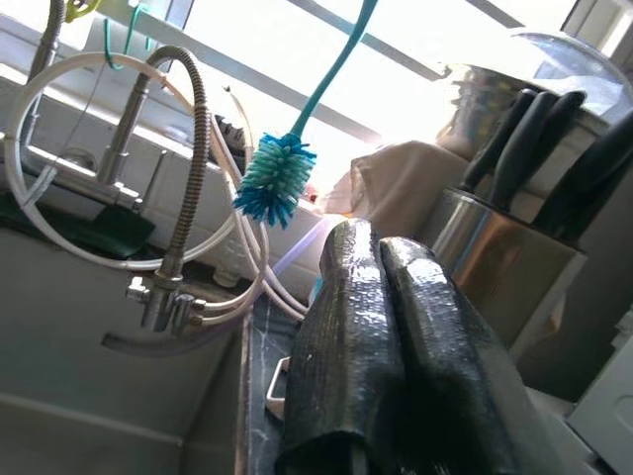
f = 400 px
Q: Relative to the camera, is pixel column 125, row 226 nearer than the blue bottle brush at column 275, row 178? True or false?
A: False
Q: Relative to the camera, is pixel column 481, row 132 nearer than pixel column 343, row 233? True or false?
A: False
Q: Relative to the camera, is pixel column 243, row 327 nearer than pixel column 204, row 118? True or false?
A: False
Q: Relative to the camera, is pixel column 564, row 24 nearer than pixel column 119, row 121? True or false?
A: False
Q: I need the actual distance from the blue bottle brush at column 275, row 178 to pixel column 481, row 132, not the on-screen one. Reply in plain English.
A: Estimated: 22.4 cm.
